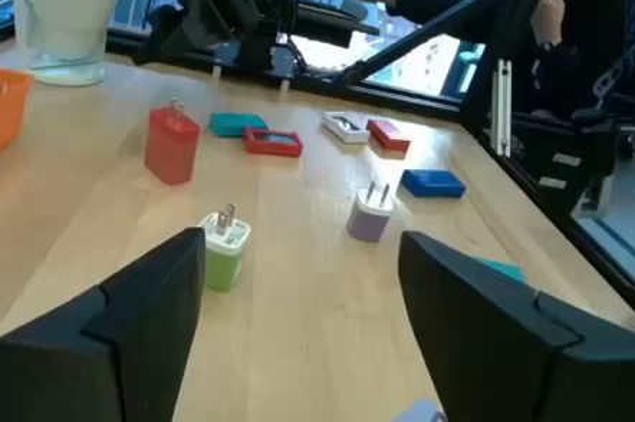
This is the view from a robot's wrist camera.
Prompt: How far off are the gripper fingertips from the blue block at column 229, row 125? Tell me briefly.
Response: Looks like 42.9 cm.

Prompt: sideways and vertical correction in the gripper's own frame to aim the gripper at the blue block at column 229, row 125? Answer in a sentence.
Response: Go 4.4 cm left and 8.0 cm down.

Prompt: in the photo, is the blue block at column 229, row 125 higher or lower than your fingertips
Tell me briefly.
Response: In the photo, the blue block at column 229, row 125 appears higher than the fingertips.

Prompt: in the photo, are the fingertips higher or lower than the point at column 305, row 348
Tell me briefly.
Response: In the photo, the fingertips appear higher than the point at column 305, row 348.

